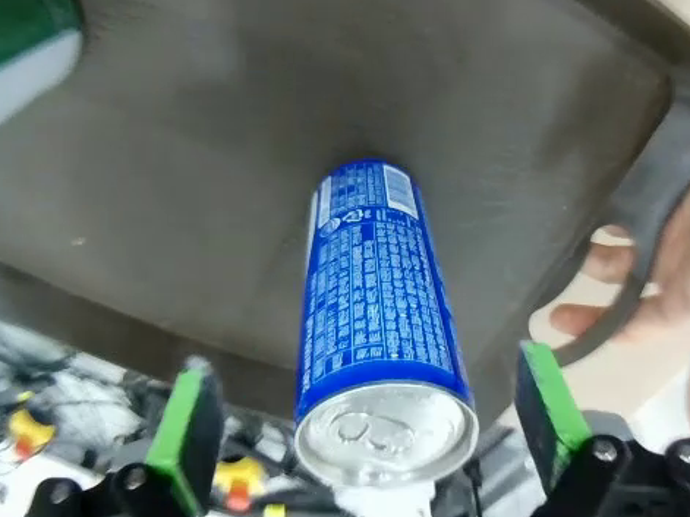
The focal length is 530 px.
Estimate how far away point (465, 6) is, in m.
0.204
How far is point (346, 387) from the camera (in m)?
0.132
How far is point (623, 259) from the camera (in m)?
0.267
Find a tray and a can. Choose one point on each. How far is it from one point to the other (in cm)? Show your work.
Tray: pixel (301, 16), depth ≈ 20.0 cm
Can: pixel (386, 415), depth ≈ 13.6 cm
Offset across the image ≈ 14.0 cm
Depth offset = 20.0 - 13.6 = 6.4 cm
Straight-line distance = sqrt(offset across the image^2 + depth offset^2) = sqrt(14.0^2 + 6.4^2) = 15.4 cm
